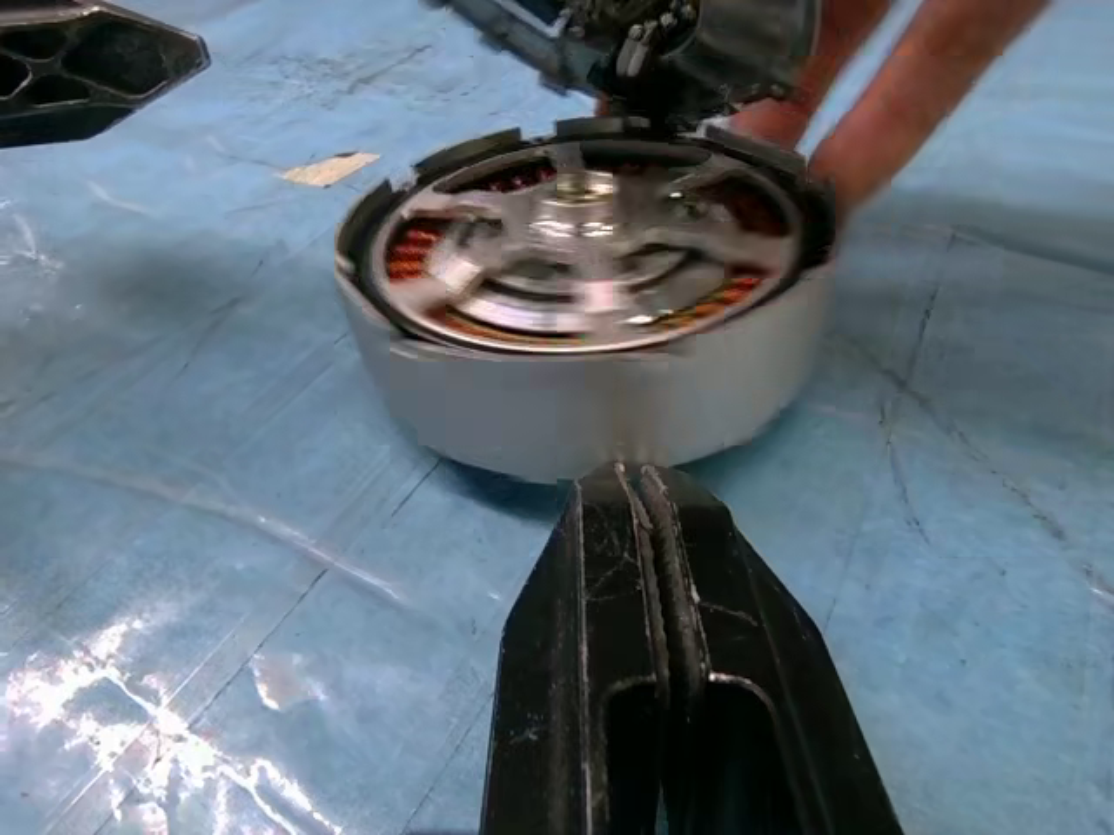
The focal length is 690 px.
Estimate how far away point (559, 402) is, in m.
0.101
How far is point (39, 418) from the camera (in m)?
0.158
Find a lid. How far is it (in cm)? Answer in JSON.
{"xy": [671, 61], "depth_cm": 12.4}
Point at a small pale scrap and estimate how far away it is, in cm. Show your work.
Location: (326, 173)
Endpoints: (293, 182), (378, 157)
Apparent span = √((378 − 293)² + (182 − 157)²) = 89 px
Actual span ≈ 3.0 cm
Distance from the camera = focal length × actual span / apparent span = 690 × 3.0 / 89 = 23.3 cm
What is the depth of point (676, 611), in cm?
6.7
